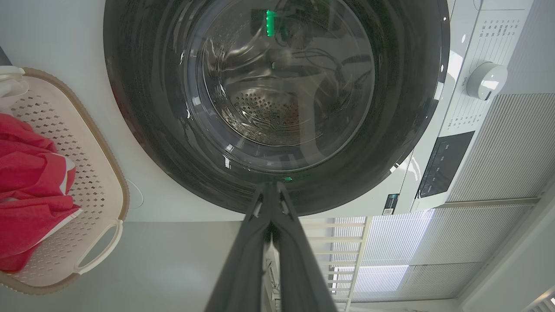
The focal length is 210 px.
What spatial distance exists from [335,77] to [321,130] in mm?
101

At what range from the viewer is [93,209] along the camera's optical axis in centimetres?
44.3

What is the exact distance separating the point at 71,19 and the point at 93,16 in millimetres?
46

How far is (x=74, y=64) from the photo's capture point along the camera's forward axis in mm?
372

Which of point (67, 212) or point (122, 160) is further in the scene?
point (122, 160)

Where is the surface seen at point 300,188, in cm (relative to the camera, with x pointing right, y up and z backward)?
(5.3, -5.0, -45.8)

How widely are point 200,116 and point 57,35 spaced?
0.943ft

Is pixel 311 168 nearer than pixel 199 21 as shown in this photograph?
No

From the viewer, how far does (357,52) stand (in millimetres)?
343

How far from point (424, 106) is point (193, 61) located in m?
0.39

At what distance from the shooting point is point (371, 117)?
1.223 ft

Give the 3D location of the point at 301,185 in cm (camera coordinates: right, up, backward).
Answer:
(5.4, -4.4, -45.9)

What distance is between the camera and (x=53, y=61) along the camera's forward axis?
0.37 meters

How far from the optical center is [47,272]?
0.33m

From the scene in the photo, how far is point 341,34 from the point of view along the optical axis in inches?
13.13

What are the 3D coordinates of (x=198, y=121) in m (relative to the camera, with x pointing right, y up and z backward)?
(-0.148, 0.083, -0.406)

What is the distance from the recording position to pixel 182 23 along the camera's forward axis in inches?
12.48

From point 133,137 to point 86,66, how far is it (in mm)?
146

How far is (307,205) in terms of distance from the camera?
44.8cm

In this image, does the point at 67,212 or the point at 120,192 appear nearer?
the point at 67,212

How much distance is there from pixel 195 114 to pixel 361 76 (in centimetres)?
30.3
